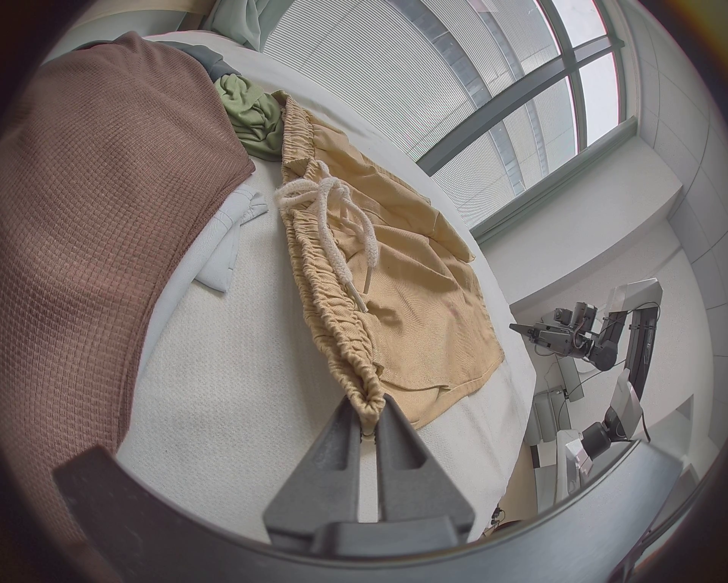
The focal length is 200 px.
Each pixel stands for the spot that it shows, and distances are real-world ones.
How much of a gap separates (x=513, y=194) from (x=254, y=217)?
2.083 m

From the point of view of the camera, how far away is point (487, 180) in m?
1.264

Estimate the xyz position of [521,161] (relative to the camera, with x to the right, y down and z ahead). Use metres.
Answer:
(1.238, -1.035, 1.083)

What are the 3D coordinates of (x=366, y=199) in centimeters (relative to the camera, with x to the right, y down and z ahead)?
(0.3, -9.7, 19.1)

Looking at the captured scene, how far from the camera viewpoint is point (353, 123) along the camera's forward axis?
475mm

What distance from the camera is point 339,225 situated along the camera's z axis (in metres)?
0.152

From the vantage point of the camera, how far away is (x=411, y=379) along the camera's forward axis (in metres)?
0.138

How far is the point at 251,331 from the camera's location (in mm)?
91

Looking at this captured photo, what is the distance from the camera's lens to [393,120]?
0.920 metres

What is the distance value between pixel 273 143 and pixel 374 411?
0.736 ft

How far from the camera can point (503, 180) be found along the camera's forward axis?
4.123ft

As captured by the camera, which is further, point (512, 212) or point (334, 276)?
point (512, 212)

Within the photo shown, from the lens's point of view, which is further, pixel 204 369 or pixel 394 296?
pixel 394 296

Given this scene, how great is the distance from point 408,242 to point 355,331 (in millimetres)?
150

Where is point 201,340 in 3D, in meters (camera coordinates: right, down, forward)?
(-0.074, 0.022, 0.071)

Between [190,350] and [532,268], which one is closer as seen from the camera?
[190,350]

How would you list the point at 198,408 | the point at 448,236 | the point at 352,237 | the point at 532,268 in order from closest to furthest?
the point at 198,408
the point at 352,237
the point at 448,236
the point at 532,268

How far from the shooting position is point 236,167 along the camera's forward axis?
0.109m

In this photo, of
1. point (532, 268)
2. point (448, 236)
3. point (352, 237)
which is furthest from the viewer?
point (532, 268)

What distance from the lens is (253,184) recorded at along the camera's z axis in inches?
5.19

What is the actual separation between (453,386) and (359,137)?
56.4 cm

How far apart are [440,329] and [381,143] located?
664 mm

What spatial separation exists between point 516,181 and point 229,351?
2055mm
